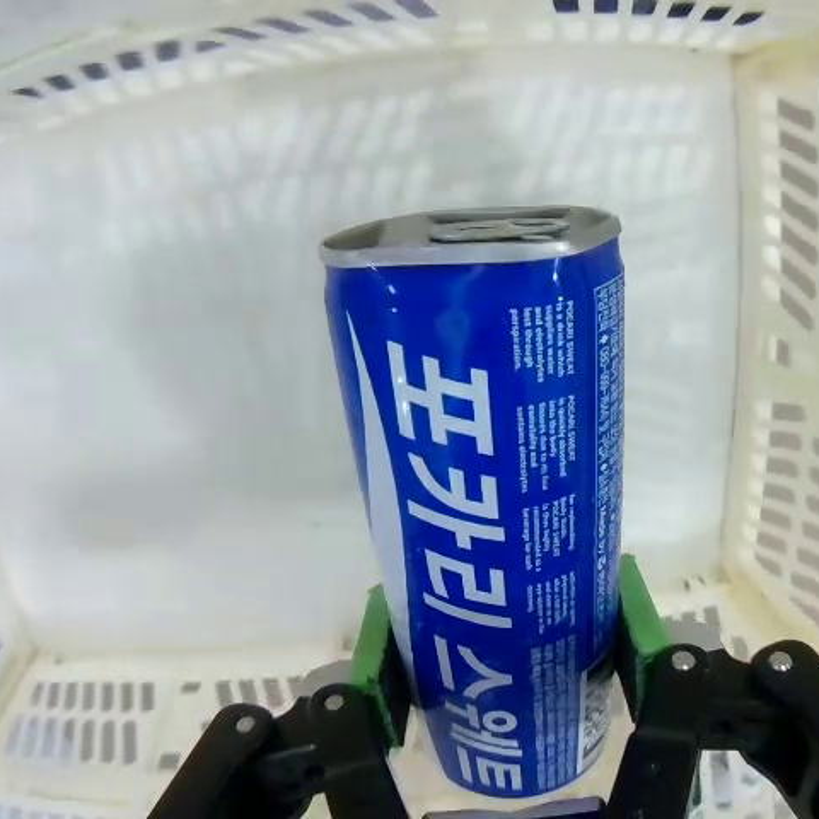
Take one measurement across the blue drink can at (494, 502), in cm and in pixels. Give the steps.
True size ≈ 4.3 cm
Edges: (369, 513), (619, 493)
Apparent size = √((619 - 369)² + (513 - 493)²) = 251 px
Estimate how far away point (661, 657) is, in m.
0.103
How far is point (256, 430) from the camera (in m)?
0.229
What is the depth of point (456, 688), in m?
0.112
